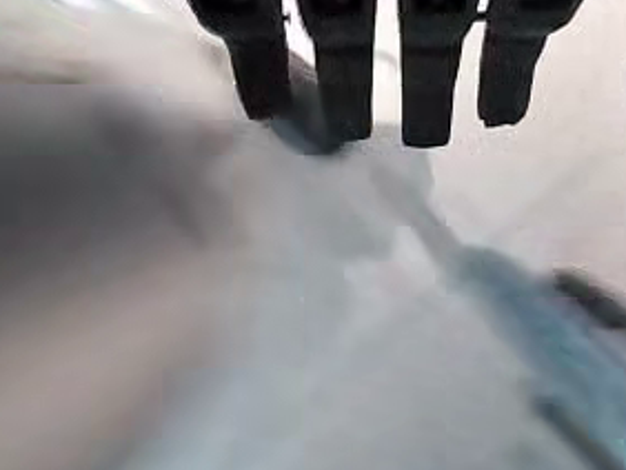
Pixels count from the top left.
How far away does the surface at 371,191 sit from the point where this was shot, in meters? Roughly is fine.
Around 0.59 meters.
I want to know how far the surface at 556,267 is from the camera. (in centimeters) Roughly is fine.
Maybe 58 centimeters.
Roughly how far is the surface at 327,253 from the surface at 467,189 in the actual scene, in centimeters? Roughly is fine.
It's about 14 centimeters.
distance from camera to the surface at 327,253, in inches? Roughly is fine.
About 24 inches.
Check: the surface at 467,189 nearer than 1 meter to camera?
yes
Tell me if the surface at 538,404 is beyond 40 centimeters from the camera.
yes
